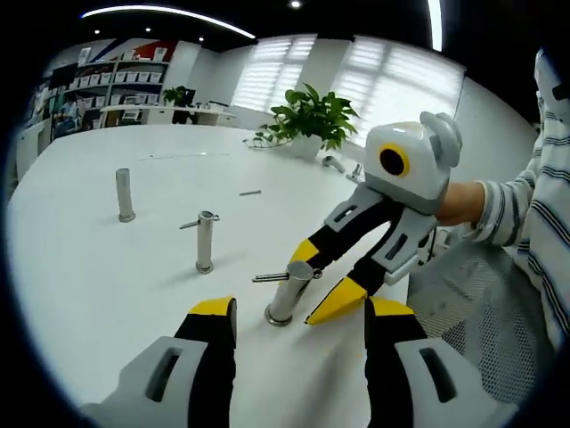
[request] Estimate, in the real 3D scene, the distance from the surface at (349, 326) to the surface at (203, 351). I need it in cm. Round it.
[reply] approx. 16 centimetres
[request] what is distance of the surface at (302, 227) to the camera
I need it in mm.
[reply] approx. 309 millimetres
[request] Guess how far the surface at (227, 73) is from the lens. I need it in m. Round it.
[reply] approx. 3.38 metres
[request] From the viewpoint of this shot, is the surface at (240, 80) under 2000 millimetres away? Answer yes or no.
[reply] no
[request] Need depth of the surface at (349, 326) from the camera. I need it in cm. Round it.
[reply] approx. 17 centimetres
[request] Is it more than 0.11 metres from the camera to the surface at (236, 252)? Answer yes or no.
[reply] yes
